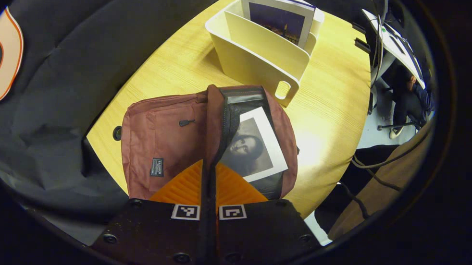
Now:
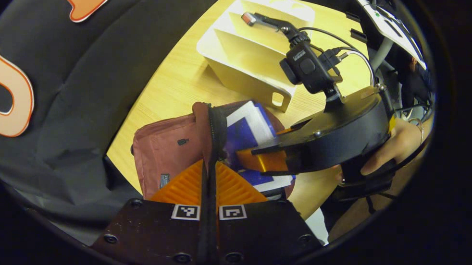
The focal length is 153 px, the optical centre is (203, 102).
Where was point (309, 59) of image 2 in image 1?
moved
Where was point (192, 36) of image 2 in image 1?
[196, 23]
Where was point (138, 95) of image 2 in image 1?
[130, 76]
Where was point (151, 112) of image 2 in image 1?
[141, 94]
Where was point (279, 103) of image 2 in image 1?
[282, 96]
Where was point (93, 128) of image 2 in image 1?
[77, 104]
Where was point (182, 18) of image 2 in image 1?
[190, 4]
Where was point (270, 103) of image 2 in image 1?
[272, 95]
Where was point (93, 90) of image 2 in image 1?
[85, 61]
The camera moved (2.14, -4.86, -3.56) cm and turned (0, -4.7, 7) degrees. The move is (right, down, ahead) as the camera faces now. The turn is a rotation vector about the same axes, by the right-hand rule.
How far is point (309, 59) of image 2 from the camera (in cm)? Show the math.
Same point in image 1: it moved, so can't triangulate
Depth ≈ 12.5 cm
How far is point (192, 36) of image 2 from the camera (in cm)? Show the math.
Same point in image 1: (196, 23)
Lens distortion: too large to triangulate
Depth ≈ 62.5 cm
